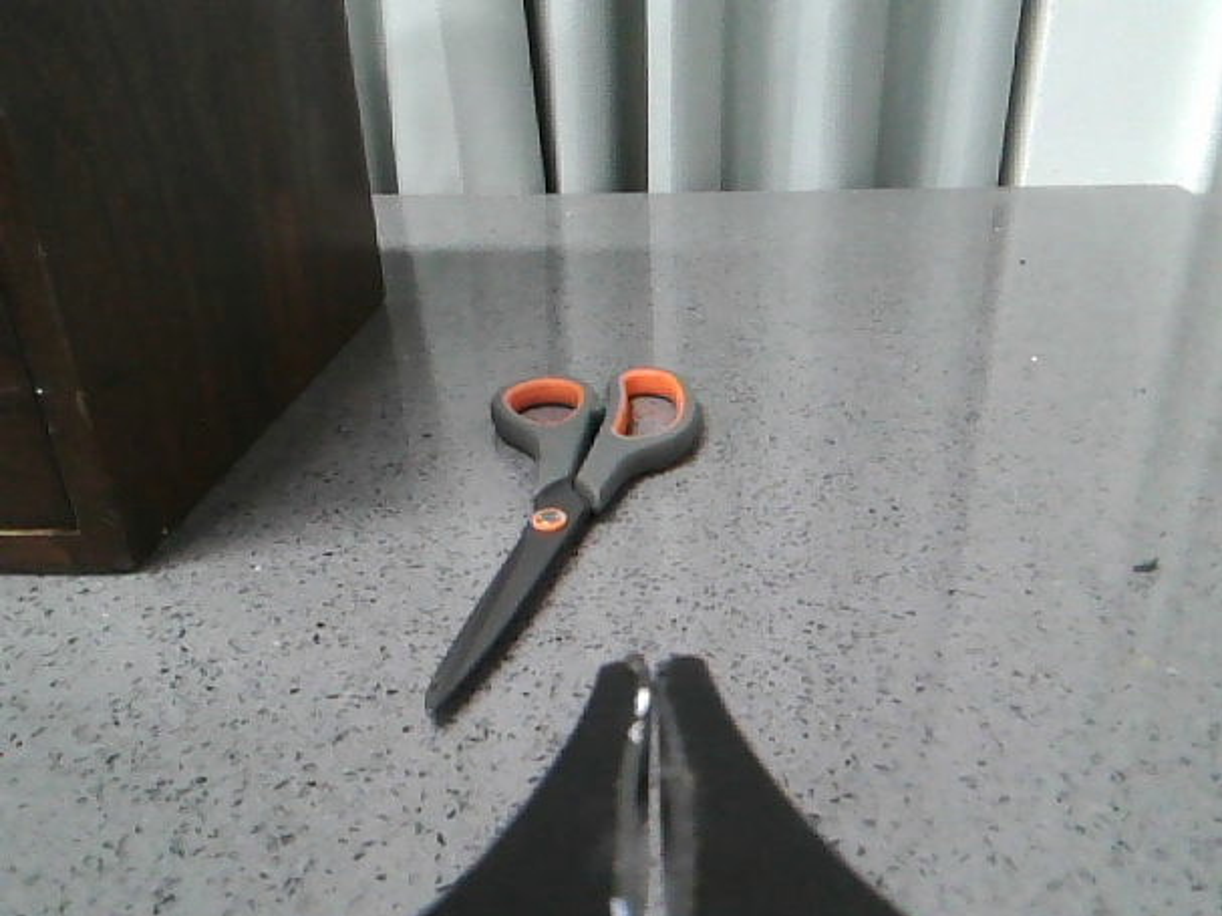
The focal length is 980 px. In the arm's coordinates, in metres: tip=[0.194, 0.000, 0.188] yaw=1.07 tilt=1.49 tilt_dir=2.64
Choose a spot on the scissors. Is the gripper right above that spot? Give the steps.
Scissors: at (588, 453)
Where the gripper would land: below the image
Gap right in the image ~ -0.021 m
Gap up in the image ~ 0.209 m
Image right, in the arm's axes = (cos(yaw), sin(yaw)) = (cos(1.07), sin(1.07)) = (0.480, 0.877)
Image up, in the arm's axes = (-sin(yaw), cos(yaw)) = (-0.877, 0.480)
Move = gap right * image right + gap up * image up = -0.021 * (0.480, 0.877) + 0.209 * (-0.877, 0.480) = (-0.193, 0.082) m
Target = tip + move = (0.194, 0.000) + (-0.193, 0.082) = (0.001, 0.082) m
Length of the move = sqrt((-0.193)**2 + 0.082**2) = 0.210 m
Lined up (within 0.02 m)? 0.210 >= 0.02, so no
